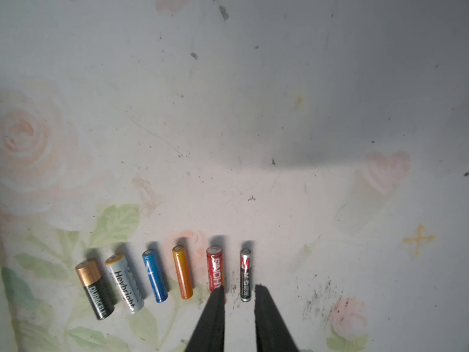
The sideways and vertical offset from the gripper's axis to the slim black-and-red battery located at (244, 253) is 1 cm to the right and 4 cm down.
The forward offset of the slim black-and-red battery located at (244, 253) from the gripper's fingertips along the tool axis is 6 cm.
